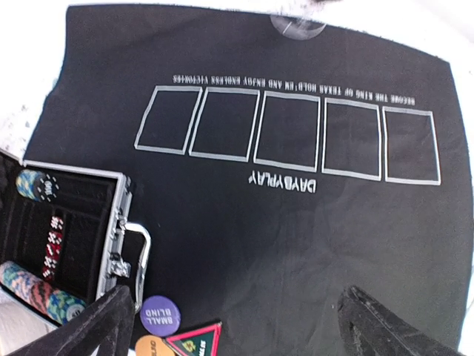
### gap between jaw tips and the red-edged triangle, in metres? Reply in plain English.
roughly 0.179 m

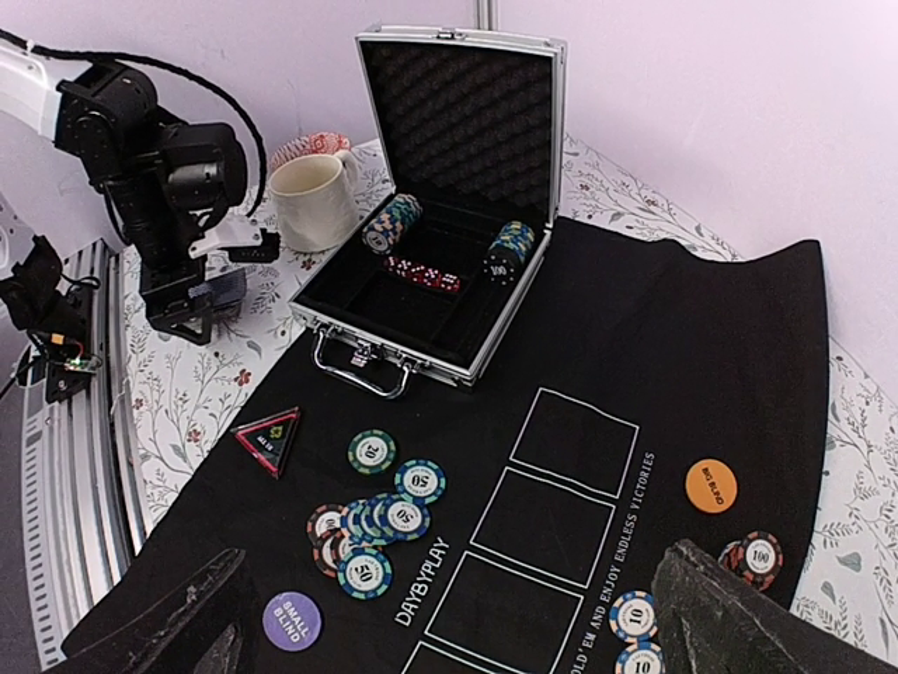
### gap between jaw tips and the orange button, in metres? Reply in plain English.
roughly 0.339 m

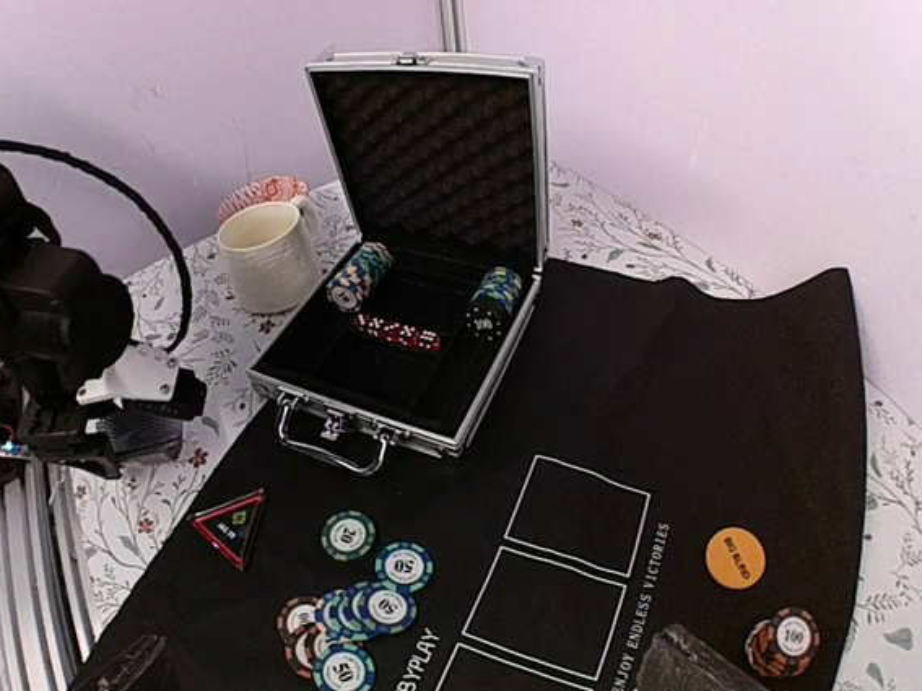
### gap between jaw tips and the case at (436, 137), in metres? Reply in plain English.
roughly 0.438 m

